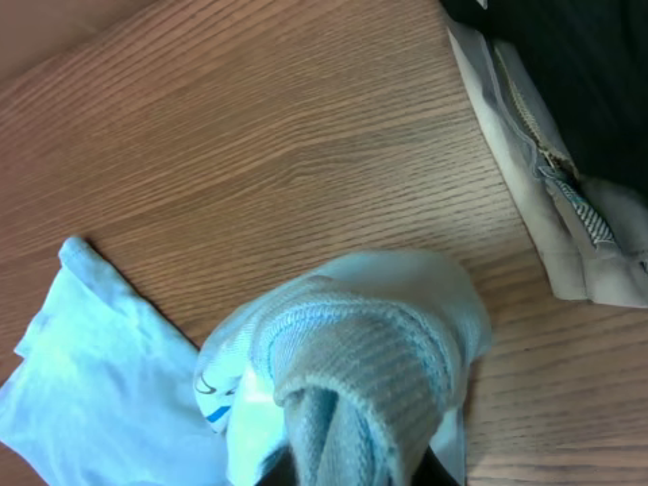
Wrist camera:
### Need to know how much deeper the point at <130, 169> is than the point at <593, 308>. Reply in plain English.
The gap is 13.4 cm.

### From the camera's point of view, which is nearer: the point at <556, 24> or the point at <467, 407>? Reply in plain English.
Closer: the point at <556, 24>

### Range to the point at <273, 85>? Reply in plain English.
Maybe 31.8 cm.

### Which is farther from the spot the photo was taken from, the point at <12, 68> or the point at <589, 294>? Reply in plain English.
That would be the point at <12, 68>.

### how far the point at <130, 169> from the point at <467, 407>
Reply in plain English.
I get 31.5 cm.

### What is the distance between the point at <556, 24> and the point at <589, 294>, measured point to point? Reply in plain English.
About 14.7 cm.

